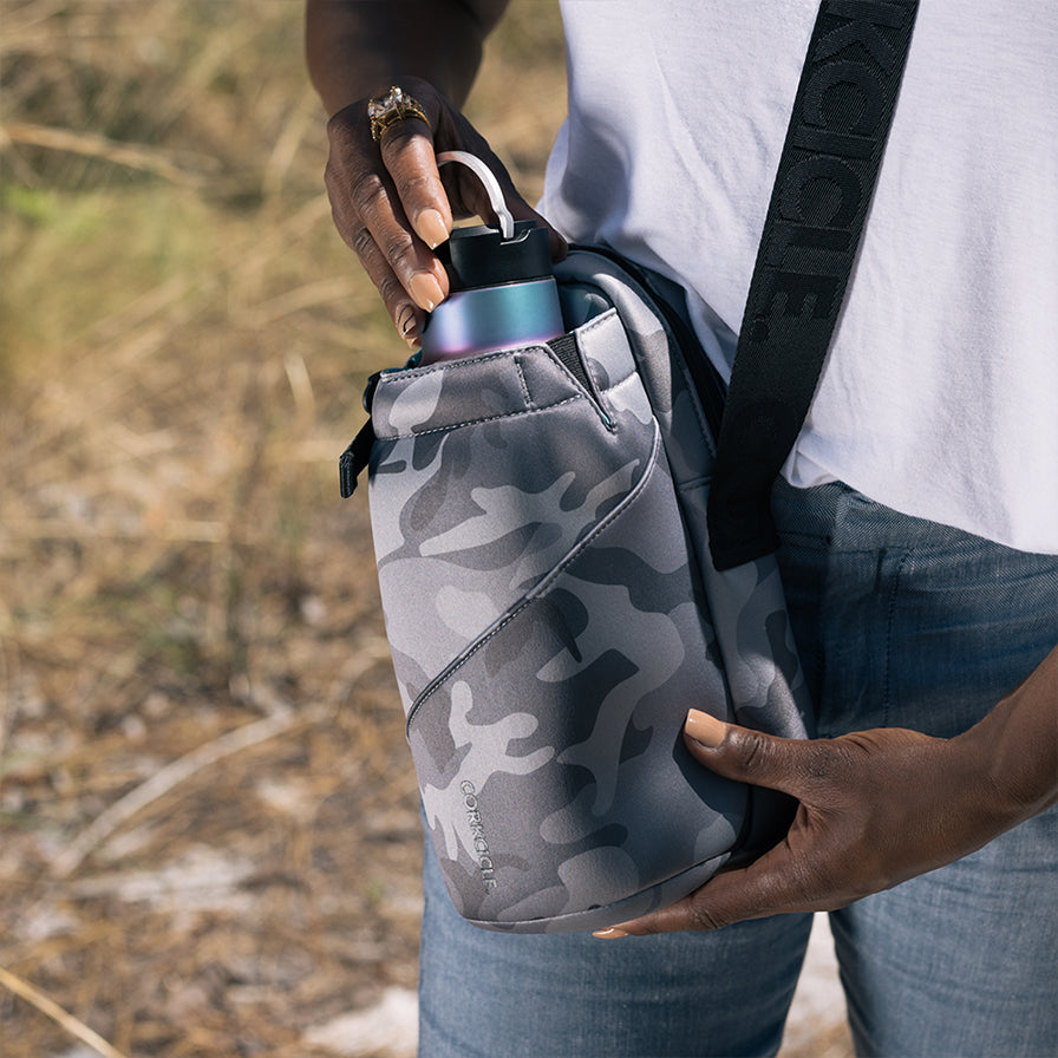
how big is the black bottle lid lengthwise
(in centimetres)
That's around 4.9 cm.
Depth of the insulated water bottle from the viewer in centimetres?
I'd estimate 76.8 cm.
